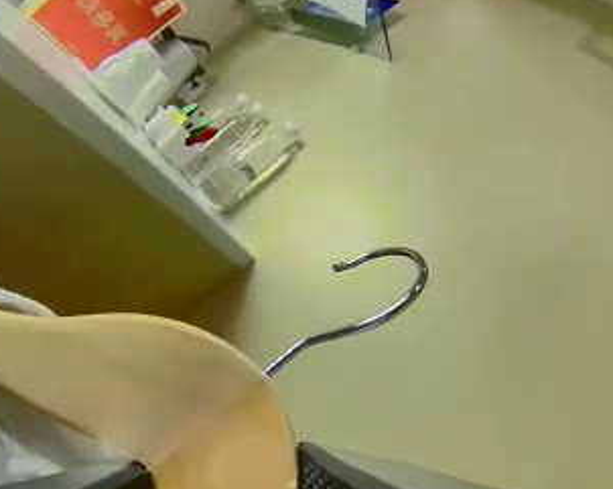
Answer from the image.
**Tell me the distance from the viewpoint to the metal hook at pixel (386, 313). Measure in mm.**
Maybe 414 millimeters.

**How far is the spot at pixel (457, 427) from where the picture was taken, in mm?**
326 millimeters, roughly.

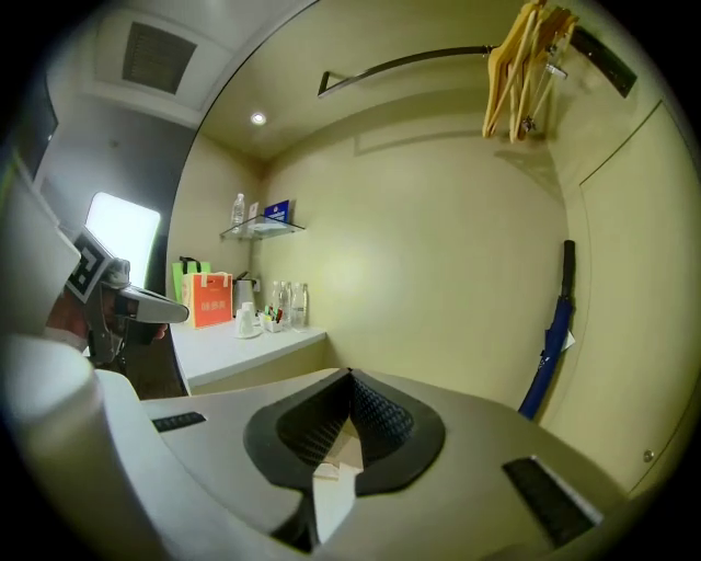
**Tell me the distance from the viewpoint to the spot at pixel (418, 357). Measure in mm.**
Maybe 547 millimeters.

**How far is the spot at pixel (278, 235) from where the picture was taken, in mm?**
928 millimeters, roughly.

